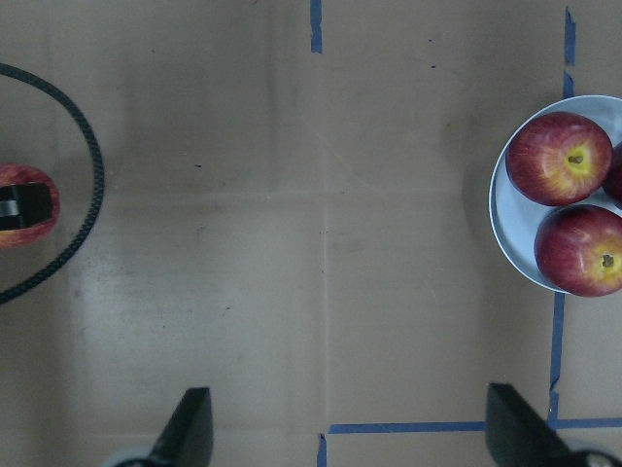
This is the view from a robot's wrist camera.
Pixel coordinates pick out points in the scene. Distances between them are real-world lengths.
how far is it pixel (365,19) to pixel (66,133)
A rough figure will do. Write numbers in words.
thirty centimetres

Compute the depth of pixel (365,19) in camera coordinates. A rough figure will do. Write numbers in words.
forty-two centimetres

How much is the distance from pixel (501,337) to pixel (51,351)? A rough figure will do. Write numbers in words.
forty-five centimetres

